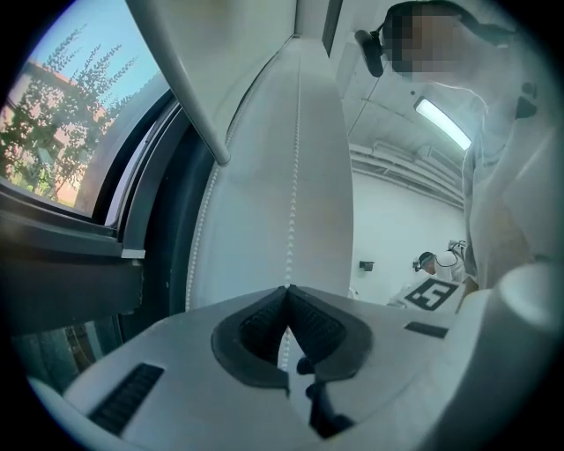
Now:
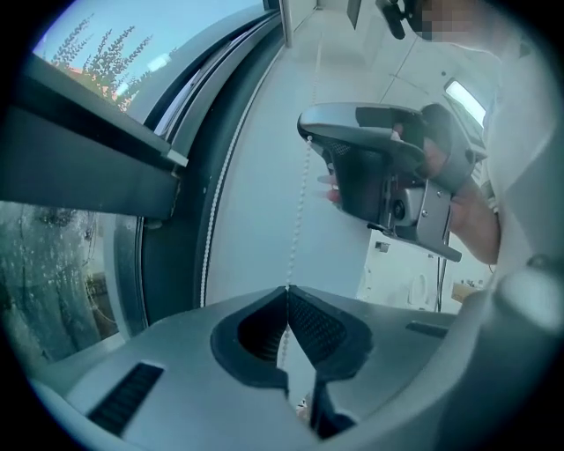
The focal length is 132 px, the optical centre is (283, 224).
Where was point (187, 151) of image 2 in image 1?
[142, 240]
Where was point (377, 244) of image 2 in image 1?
[361, 263]
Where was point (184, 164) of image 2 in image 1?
[142, 256]
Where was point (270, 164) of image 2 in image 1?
[235, 247]
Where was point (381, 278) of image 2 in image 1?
[369, 297]
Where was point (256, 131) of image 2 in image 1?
[217, 204]
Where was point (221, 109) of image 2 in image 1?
[177, 180]
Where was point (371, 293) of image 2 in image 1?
hidden
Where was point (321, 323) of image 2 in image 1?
on the gripper
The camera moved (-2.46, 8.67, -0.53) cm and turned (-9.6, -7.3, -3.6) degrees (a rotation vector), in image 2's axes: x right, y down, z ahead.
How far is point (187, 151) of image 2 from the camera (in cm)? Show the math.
Same point in image 1: (142, 240)
Lens distortion: too large to triangulate
Estimated depth ≈ 13.9 cm
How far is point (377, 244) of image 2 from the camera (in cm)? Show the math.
Same point in image 1: (361, 263)
Lens distortion: too large to triangulate
Estimated depth ≈ 158.6 cm
